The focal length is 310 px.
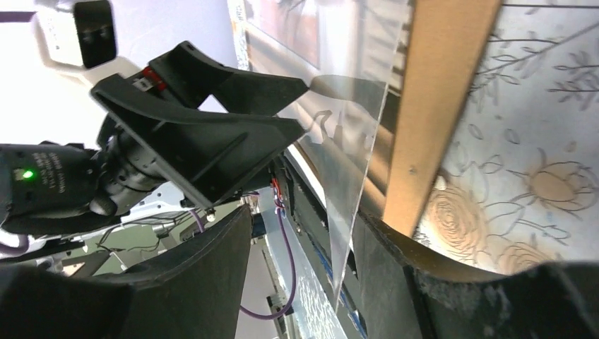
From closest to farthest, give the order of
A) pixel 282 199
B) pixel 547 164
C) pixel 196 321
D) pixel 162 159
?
1. pixel 196 321
2. pixel 547 164
3. pixel 162 159
4. pixel 282 199

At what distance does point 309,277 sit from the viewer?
48.2cm

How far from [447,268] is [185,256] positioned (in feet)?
0.22

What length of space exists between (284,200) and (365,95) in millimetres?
335

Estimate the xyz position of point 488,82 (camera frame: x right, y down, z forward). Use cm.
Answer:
(6.8, -3.3, 11.0)

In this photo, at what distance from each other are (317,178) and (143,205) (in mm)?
298

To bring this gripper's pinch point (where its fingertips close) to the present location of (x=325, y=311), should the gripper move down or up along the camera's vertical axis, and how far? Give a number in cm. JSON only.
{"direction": "down", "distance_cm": 17.9}

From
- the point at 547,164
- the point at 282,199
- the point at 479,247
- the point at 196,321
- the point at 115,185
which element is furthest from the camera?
the point at 282,199

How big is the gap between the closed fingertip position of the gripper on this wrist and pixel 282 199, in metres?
0.38

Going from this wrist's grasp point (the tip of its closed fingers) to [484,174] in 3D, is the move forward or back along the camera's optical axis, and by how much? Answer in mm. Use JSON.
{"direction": "back", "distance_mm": 27}

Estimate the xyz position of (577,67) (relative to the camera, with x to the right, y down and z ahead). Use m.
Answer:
(0.077, -0.029, 0.084)

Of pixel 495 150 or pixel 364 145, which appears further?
pixel 364 145

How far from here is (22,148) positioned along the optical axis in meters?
0.20

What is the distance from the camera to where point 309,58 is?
25.9 centimetres

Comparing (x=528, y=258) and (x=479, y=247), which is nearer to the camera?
(x=528, y=258)

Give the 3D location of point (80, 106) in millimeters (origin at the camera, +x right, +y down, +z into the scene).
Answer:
(-468, -141, 639)

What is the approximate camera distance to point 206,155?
0.20 metres

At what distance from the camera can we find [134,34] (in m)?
0.61

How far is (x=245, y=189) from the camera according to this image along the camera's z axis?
505 millimetres

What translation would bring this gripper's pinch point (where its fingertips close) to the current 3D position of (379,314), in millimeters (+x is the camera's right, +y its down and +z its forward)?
(24, 25, -57)

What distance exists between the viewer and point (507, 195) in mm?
115

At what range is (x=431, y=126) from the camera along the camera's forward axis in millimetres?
140

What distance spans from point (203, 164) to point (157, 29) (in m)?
0.55

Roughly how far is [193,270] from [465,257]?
0.13 metres

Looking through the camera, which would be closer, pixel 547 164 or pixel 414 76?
pixel 547 164

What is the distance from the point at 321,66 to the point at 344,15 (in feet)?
0.18

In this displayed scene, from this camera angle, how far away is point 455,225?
14.6 cm
